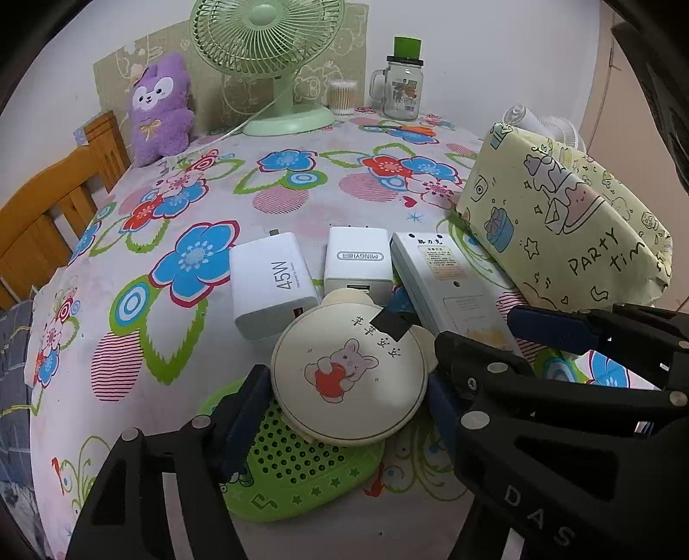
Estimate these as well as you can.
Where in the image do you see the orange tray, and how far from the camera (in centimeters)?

No orange tray in view, so I can't say.

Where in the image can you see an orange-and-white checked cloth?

This image doesn't seem to have an orange-and-white checked cloth in it.

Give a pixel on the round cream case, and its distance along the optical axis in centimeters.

(349,379), 11.3 cm

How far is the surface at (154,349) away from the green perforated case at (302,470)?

12.1 cm.

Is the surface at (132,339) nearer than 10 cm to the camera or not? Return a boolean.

False

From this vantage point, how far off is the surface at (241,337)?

14.6 cm.

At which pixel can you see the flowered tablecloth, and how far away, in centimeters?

(323,207), 22.3 cm

